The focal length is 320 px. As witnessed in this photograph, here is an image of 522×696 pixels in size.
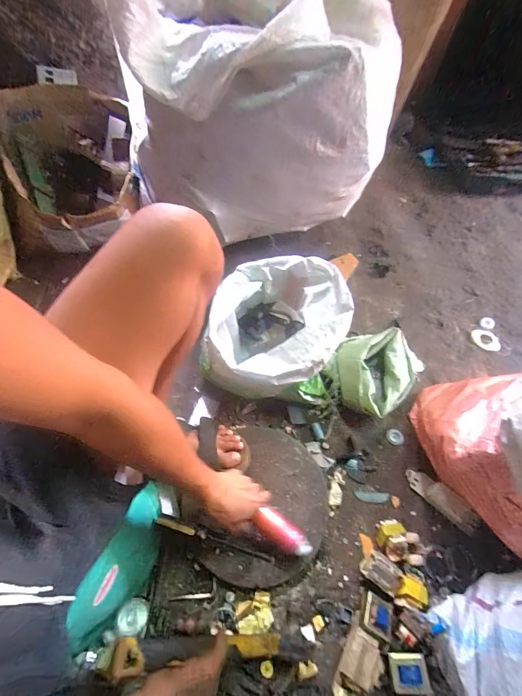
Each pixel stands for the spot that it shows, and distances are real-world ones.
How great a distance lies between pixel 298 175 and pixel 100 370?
65.0cm

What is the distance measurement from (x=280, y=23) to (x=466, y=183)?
3.356 ft

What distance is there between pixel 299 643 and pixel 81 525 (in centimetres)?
37.6

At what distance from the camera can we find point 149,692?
13.96 inches

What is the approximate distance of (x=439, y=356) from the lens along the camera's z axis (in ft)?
2.64

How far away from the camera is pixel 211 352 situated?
645mm

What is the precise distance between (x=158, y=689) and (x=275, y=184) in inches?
33.79

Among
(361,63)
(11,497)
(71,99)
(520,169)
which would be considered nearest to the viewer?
(11,497)

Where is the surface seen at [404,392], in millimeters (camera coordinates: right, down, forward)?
(308, 94, 694)

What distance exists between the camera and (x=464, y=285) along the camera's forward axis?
94.2 centimetres

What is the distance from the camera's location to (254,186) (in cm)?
74.5

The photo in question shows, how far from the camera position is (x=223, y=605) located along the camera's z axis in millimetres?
524

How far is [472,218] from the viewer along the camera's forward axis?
1077mm

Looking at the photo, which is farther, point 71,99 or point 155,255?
point 71,99

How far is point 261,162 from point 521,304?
80.7 cm

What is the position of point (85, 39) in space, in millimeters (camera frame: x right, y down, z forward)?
(-515, -906, 953)

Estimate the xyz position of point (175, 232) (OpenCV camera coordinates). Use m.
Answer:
(-0.087, -0.117, 0.327)

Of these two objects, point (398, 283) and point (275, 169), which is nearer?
point (275, 169)

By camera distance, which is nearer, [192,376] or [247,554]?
[247,554]

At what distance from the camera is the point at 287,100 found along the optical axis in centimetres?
60.7

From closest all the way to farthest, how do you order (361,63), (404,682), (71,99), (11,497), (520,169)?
(11,497) → (404,682) → (361,63) → (71,99) → (520,169)

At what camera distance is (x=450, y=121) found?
1.17 metres

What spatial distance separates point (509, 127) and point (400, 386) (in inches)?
43.59
